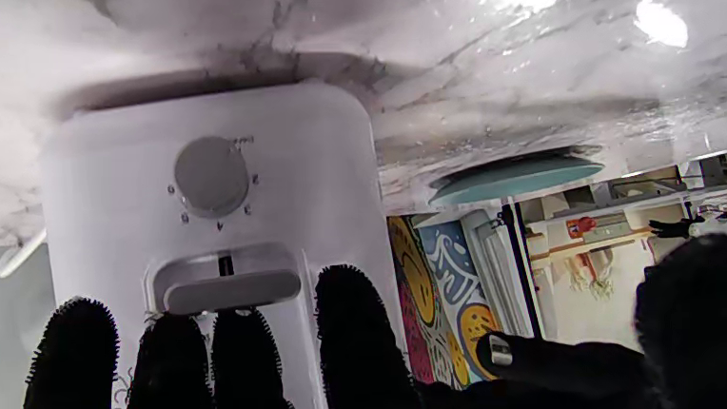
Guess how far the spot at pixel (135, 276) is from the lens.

Somewhere near 17.0 cm.

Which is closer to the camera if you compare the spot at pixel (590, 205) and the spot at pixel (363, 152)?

The spot at pixel (363, 152).

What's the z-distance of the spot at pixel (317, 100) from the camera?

19.6 cm from the camera.

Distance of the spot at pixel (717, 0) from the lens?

Roughly 23.9 cm from the viewpoint.

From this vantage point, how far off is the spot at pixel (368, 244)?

Roughly 19.9 cm.

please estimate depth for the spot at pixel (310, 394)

About 17.2 cm from the camera.

